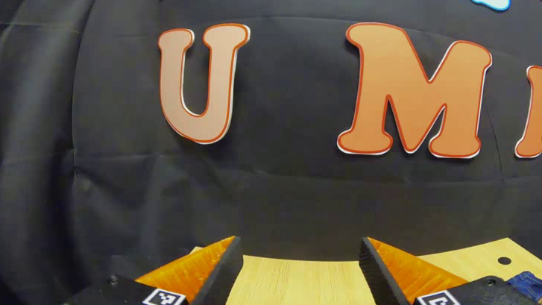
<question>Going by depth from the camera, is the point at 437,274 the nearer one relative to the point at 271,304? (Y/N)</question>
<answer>Y</answer>
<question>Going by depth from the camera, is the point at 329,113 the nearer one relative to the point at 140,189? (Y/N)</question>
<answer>Y</answer>
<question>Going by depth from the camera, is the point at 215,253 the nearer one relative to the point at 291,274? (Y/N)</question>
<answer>Y</answer>
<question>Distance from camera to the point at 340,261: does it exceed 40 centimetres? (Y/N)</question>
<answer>Y</answer>
